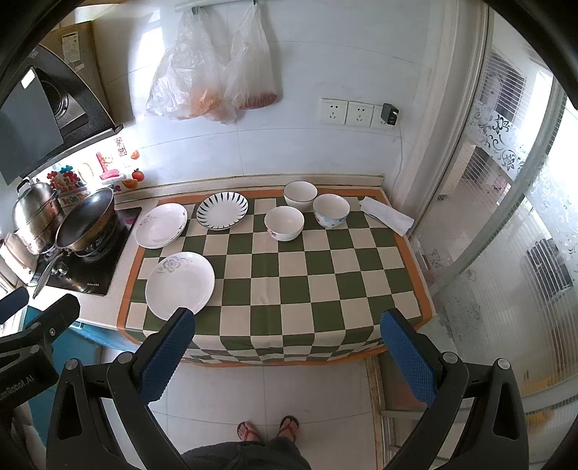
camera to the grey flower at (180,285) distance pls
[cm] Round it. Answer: The distance from the camera to the grey flower at (180,285) is 56 cm.
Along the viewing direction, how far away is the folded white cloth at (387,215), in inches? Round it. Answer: The depth of the folded white cloth at (387,215) is 28 in.
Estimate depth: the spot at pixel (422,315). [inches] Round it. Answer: The spot at pixel (422,315) lies at roughly 20 in from the camera.
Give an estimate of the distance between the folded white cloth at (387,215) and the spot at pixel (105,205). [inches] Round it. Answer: In the real scene, the folded white cloth at (387,215) and the spot at pixel (105,205) are separated by 42 in, point to point.
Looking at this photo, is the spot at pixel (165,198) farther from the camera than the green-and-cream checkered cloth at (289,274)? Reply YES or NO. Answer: YES
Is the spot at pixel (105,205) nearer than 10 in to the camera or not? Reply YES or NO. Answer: NO
